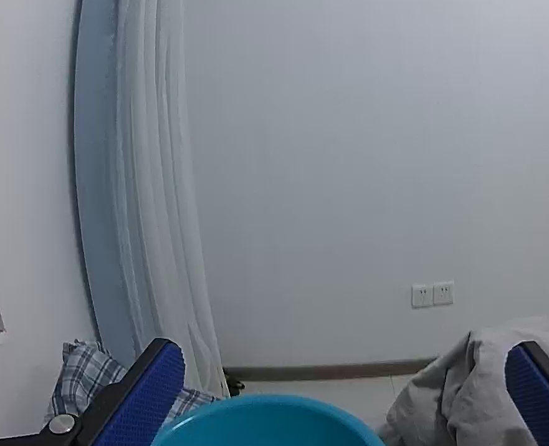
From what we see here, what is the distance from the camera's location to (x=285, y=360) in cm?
152.4

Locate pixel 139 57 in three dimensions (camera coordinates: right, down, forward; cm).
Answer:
(-33.8, -39.3, 82.8)

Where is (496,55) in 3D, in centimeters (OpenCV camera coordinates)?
(81.5, -65.2, 117.9)

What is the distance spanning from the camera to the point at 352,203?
1369 mm

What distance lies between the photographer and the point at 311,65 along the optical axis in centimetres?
131.1

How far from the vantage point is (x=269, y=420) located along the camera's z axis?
0.521 meters

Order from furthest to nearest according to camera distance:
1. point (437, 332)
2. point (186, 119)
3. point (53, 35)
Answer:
point (437, 332) > point (186, 119) > point (53, 35)

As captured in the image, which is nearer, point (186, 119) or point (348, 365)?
point (186, 119)

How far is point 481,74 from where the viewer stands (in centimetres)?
120.4

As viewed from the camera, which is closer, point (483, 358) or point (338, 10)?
point (483, 358)

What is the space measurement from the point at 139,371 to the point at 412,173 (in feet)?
4.413

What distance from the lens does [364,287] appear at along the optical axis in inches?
55.72

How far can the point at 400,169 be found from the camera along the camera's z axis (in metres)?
1.320

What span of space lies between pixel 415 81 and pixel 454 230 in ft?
1.893

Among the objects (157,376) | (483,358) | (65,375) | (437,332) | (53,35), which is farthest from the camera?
(437,332)

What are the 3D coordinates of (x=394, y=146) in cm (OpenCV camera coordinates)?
(42.4, -27.6, 131.1)

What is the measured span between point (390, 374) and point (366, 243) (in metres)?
0.575

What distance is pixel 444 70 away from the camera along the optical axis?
1.229 meters

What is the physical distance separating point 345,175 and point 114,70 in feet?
2.838

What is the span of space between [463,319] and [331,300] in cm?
54.4

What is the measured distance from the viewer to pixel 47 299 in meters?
0.775

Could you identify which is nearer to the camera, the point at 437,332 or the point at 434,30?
the point at 434,30

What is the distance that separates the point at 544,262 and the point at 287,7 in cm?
144.3
